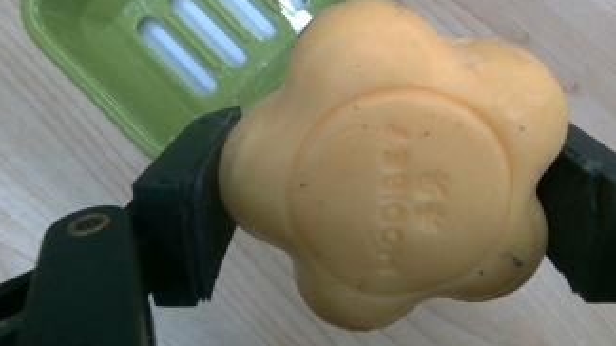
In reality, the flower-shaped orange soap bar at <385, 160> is 2.4 inches wide.
